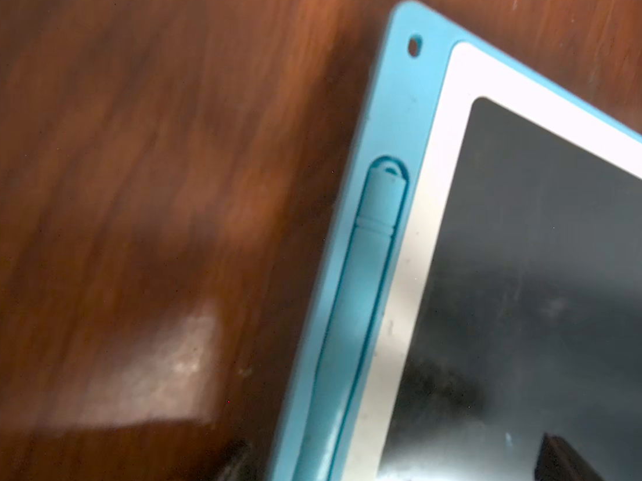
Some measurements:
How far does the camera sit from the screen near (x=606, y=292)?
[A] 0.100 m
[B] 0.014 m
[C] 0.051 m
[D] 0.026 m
[A]
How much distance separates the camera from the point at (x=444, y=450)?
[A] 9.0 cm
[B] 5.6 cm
[A]
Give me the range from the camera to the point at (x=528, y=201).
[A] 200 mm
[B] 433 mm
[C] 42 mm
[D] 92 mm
[D]
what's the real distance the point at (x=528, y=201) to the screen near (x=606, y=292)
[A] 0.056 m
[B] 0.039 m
[B]
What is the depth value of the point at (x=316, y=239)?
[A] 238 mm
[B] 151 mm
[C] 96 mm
[C]
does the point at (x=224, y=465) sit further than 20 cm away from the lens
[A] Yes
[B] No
[B]
